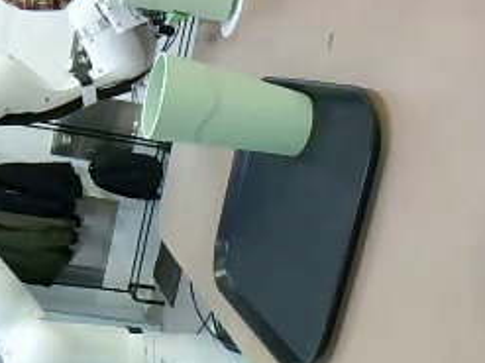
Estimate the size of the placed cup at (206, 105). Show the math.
True size ≈ 17.0 cm
Edges: (145, 93), (311, 126)
Apparent size = √((311 - 145)² + (126 - 93)²) = 169 px
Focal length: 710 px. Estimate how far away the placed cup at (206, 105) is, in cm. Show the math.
Distance = focal length · true size / apparent size = 710 · 17.0 / 169 = 71.4 cm
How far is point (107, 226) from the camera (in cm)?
488.8
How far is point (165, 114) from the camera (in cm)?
64.7
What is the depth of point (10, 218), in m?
4.308
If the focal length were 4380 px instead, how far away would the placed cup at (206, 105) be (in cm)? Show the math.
Distance = focal length · true size / apparent size = 4380 · 17.0 / 169 = 440.6 cm
